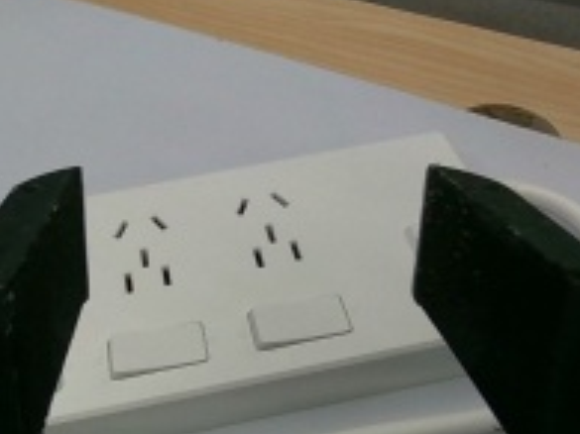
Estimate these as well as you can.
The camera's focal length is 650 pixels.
What's the depth to the point at (165, 197) (mm)? Tell me briefly.
From where the picture was taken, the point at (165, 197) is about 235 mm away.
Is the camera closer to the point at (58, 126) than to the point at (260, 408)?
Nope
Find the depth of the point at (269, 72). In mm, please. Tell me briefly.
The camera is separated from the point at (269, 72) by 323 mm.
